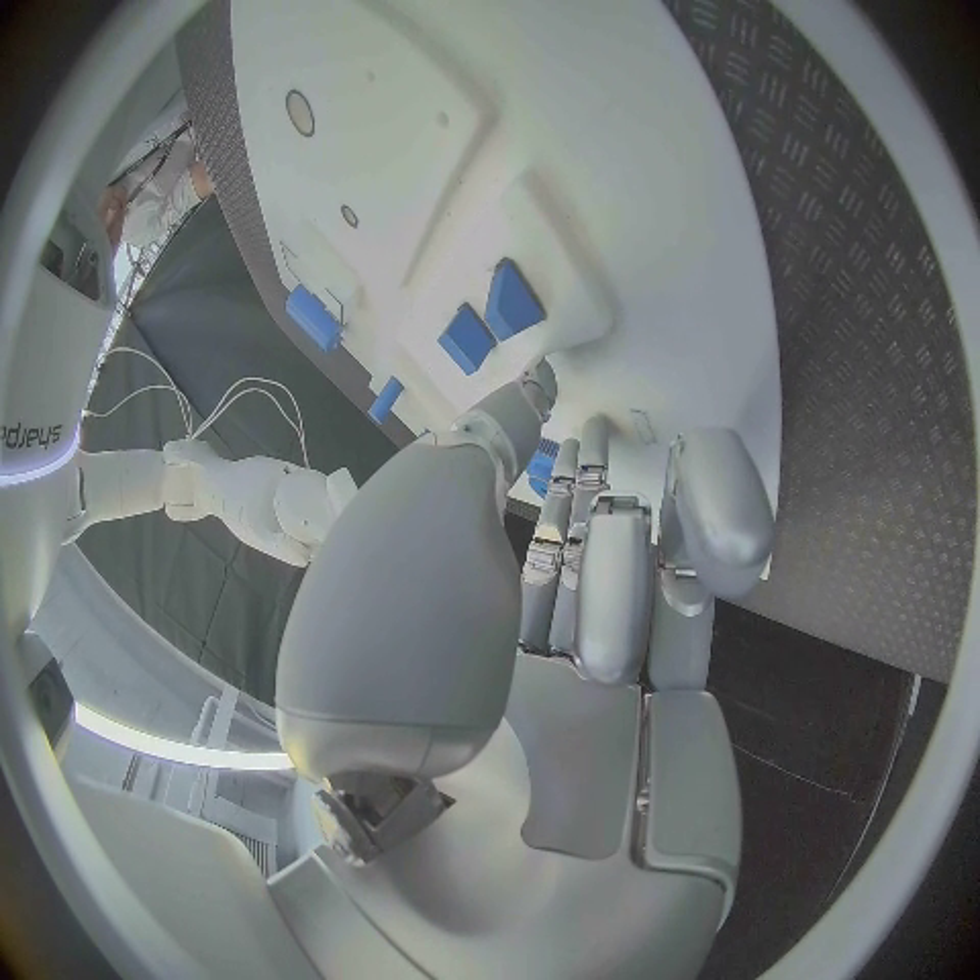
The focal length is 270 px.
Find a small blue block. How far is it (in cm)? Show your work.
Position in the image: (511, 305)
Edge pixels: (492, 278), (523, 329)
Size in the image = sqrt((523 - 492)**2 + (329 - 278)**2) = 60 px
Physical size ~ 1.9 cm
Distance from the camera = focal length * physical size / size in the image = 270 * 1.9 / 60 = 8.6 cm
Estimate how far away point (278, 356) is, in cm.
84.6
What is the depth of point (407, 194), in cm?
8.3
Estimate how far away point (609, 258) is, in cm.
7.2
